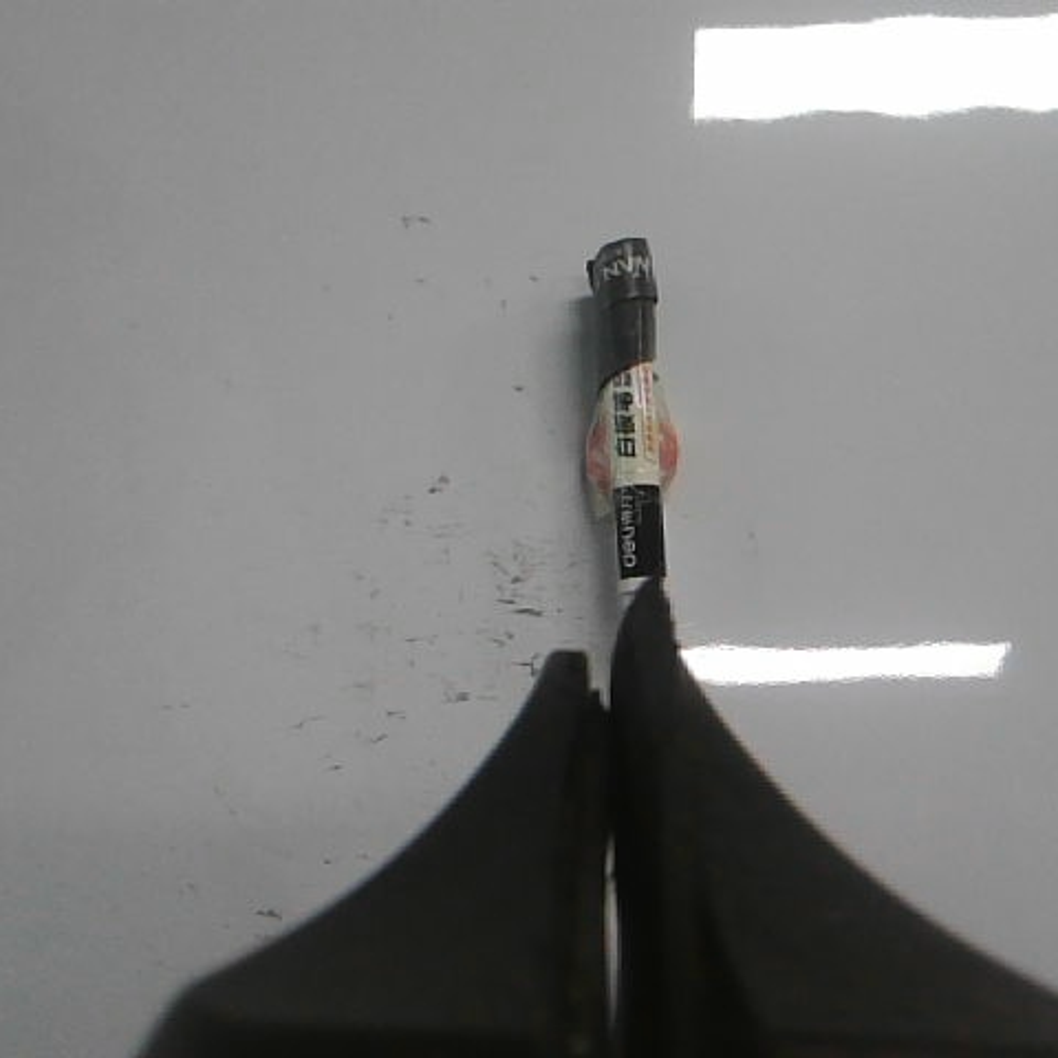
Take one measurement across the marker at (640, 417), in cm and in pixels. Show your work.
Physical size ≈ 2.4 cm
Edges: (594, 417), (668, 417)
Size in pixels = 668 − 594 = 74 px
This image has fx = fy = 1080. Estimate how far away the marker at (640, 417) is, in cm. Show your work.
Distance from the camera = focal length × physical size ÷ size in pixels = 1080 × 2.4 ÷ 74 = 35.0 cm
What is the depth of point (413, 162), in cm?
37.5
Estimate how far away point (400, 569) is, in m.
0.34
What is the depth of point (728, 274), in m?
0.37
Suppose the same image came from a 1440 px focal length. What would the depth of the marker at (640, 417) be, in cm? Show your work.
Distance from the camera = focal length × physical size ÷ size in pixels = 1440 × 2.4 ÷ 74 = 46.7 cm
